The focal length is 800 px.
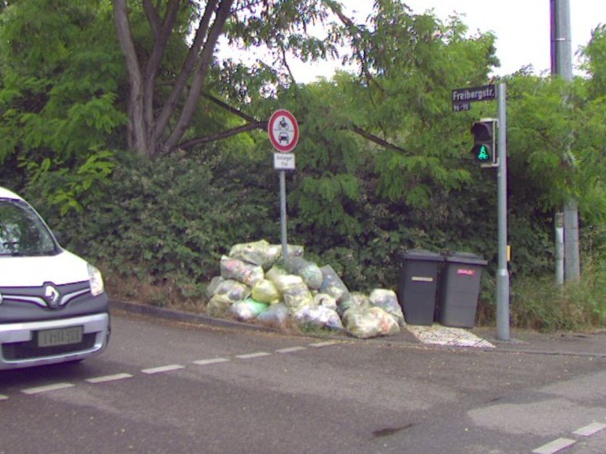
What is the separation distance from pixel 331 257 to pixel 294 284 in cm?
133

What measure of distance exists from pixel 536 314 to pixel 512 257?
1.24 metres

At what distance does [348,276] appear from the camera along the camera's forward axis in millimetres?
12420

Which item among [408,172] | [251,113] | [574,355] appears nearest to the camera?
[574,355]

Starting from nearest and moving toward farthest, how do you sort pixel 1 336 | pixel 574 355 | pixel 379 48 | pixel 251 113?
pixel 1 336 → pixel 574 355 → pixel 379 48 → pixel 251 113

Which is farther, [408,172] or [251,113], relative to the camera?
[251,113]

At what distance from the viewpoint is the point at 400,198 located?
1327cm

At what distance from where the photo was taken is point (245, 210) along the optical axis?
12.3 meters

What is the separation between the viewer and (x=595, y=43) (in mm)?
19398

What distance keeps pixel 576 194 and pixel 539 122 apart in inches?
55.9

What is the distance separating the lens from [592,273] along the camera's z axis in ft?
45.9

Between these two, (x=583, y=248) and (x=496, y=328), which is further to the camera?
(x=583, y=248)

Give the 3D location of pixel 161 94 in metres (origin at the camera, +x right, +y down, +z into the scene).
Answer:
(-2.61, -2.36, 14.60)

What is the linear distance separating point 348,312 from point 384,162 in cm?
245

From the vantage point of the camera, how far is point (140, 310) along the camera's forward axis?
37.3 ft

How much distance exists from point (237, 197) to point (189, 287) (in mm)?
2380

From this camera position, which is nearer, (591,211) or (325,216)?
(325,216)

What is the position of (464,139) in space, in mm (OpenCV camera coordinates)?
(2392, -1269, 12637)

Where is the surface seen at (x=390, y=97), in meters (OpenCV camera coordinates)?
(1.27, -1.87, 12.39)

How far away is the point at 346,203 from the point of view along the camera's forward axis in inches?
527

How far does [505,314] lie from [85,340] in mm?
6072

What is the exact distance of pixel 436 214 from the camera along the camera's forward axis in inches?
521

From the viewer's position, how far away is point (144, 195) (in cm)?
1254
